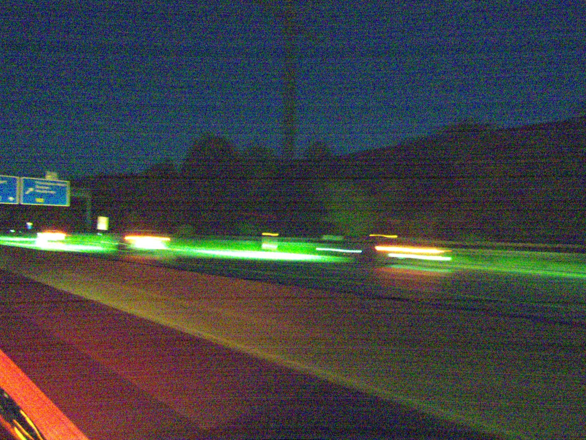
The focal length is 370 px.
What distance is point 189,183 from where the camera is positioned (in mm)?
53958

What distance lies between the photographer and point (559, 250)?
17.8 m

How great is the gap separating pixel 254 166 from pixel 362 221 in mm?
16047

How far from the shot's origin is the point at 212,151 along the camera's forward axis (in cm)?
5122

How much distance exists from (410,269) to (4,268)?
14867mm

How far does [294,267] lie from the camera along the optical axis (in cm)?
1479

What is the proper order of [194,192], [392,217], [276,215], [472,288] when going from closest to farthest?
[472,288], [392,217], [276,215], [194,192]

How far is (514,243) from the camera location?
19393 mm

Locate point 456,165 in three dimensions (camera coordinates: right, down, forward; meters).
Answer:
(11.57, -3.78, 25.90)

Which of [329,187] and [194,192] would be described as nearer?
[329,187]

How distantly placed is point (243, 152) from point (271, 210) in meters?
13.7

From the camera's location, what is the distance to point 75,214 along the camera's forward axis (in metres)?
78.5

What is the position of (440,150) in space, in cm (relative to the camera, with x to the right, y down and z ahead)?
(1133, -517, 2801)

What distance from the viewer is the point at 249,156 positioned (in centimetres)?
4663

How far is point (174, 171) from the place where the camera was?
66.4 metres

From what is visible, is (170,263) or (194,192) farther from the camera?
(194,192)

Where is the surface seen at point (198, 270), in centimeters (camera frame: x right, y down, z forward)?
(-342, 176, 1324)

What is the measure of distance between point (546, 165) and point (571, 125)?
9.73 m

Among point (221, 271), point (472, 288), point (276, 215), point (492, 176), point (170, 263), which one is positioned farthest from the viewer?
point (276, 215)

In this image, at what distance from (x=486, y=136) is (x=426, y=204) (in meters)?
7.57

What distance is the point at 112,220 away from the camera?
64.0 m

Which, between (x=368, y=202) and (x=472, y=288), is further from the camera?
(x=368, y=202)

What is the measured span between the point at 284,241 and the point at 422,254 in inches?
648
